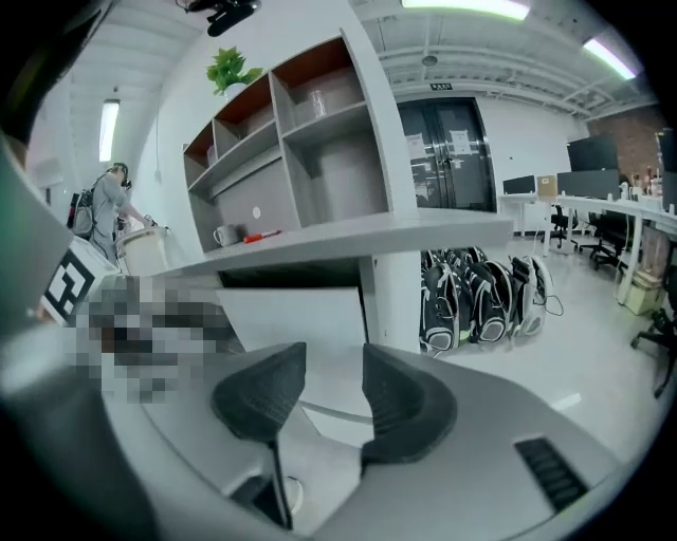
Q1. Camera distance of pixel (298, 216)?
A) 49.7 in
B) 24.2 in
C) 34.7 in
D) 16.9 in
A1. D) 16.9 in

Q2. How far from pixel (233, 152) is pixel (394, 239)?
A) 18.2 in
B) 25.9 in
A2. B) 25.9 in

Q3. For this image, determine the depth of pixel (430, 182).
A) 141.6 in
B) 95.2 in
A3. B) 95.2 in

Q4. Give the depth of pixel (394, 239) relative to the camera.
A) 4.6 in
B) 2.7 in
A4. B) 2.7 in

